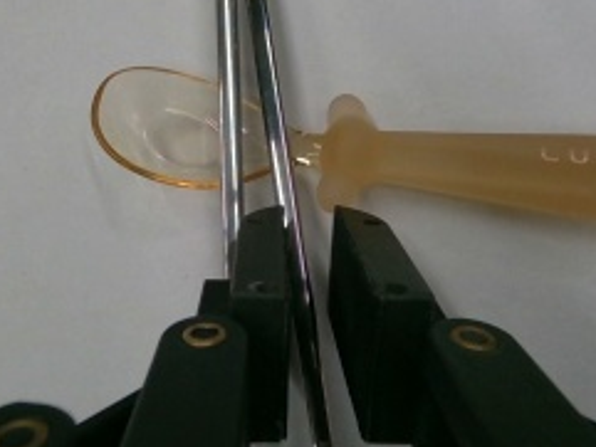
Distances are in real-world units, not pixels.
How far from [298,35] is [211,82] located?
0.080 feet

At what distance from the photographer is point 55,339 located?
11.2 cm

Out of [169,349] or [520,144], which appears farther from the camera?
[520,144]

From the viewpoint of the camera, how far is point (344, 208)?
10.8 centimetres

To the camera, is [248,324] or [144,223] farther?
[144,223]

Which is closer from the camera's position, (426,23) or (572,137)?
(572,137)

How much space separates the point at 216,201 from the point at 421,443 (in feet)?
0.216

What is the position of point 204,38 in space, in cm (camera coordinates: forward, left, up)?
(13.2, 2.4, 4.7)

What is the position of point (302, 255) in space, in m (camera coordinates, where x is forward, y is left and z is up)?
(0.095, -0.001, -0.006)

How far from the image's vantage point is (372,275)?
0.076 meters

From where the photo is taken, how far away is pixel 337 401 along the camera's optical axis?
9.1 centimetres

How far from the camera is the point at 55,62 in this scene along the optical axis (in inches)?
5.18

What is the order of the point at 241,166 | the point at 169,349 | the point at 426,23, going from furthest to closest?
1. the point at 426,23
2. the point at 241,166
3. the point at 169,349

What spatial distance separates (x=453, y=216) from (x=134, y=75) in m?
0.082

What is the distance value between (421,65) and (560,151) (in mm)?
38

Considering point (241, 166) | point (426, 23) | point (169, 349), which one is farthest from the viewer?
point (426, 23)

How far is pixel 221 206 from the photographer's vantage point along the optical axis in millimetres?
113

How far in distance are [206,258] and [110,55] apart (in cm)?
5.9

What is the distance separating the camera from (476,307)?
11.3 cm

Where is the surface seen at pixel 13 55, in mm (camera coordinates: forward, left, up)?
(133, 74, 44)

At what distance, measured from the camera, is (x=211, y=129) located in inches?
4.77

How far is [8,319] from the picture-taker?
0.371 ft
